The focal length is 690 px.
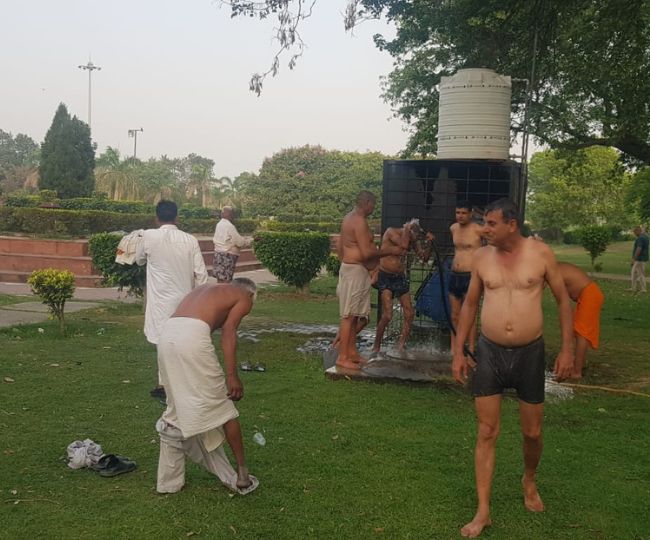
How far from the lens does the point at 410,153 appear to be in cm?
1662

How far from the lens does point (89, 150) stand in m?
26.4

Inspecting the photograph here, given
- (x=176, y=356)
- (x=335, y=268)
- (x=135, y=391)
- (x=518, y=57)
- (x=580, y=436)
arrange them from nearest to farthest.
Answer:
(x=176, y=356) → (x=580, y=436) → (x=135, y=391) → (x=518, y=57) → (x=335, y=268)

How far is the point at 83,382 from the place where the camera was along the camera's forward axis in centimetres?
640

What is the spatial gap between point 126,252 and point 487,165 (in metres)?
4.05

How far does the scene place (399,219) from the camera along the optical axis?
26.8 ft

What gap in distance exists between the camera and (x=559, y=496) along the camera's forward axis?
4074mm

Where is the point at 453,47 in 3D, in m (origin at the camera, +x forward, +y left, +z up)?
(12.14, -2.26, 3.92)

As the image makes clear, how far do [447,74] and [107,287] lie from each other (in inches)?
327

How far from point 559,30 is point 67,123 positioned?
2095 cm

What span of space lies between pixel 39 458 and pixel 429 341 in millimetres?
4846

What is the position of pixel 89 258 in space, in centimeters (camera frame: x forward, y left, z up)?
(1574, 538, 26)

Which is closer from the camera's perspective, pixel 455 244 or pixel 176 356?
pixel 176 356

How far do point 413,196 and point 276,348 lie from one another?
245cm

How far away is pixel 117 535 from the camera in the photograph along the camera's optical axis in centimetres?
345

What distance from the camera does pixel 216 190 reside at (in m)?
50.3

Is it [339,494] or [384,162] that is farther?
[384,162]

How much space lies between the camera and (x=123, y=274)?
10938 mm

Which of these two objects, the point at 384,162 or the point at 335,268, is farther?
the point at 335,268

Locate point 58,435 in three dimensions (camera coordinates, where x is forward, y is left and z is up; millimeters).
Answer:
(4879, 1885, -1171)

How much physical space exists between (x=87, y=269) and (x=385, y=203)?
9607 mm

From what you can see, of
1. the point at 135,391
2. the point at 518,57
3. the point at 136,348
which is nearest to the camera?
the point at 135,391

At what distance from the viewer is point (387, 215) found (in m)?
8.16
